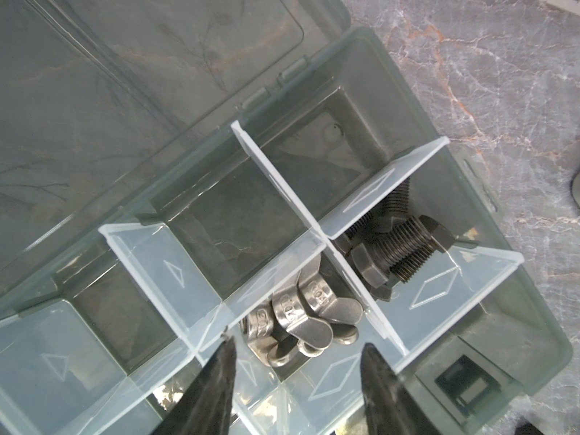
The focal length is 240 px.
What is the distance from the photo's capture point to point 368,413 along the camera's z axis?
0.273 feet

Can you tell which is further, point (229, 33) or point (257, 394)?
point (229, 33)

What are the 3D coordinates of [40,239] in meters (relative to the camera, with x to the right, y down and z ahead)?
(-0.151, 0.012, 0.153)

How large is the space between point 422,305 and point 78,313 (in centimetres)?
20.4

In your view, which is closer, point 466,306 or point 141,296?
point 466,306

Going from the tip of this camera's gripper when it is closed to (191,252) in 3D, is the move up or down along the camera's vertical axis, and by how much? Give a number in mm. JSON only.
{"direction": "up", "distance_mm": 29}

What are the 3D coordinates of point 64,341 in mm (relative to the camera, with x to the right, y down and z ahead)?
(-121, 63, 136)

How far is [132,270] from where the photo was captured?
4.02 inches

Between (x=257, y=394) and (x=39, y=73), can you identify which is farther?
(x=39, y=73)

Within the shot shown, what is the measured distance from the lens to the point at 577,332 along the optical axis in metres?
0.18

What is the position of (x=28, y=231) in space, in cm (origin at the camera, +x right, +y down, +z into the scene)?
(-15.7, 0.8, 15.2)

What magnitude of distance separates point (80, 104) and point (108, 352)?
0.471 ft

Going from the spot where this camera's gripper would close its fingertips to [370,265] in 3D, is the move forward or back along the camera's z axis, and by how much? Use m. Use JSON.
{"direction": "forward", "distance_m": 0.034}

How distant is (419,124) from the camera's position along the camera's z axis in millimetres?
122

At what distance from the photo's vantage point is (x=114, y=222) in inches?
4.27

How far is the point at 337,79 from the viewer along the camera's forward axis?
5.86 inches

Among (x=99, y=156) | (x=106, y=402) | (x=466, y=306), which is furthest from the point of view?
(x=99, y=156)

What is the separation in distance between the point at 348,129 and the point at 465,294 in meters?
0.11

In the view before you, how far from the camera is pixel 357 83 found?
0.14m

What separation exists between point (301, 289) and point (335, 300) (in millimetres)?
22

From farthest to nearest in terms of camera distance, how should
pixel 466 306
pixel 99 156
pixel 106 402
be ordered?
1. pixel 99 156
2. pixel 106 402
3. pixel 466 306

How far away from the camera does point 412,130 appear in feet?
0.42

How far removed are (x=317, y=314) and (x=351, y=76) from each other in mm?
135

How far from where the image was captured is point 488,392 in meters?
0.13

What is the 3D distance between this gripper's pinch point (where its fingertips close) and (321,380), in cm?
6.4

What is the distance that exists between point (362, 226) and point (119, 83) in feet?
0.57

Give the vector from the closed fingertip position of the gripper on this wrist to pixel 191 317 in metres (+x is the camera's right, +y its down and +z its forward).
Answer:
(-0.048, -0.006, 0.021)
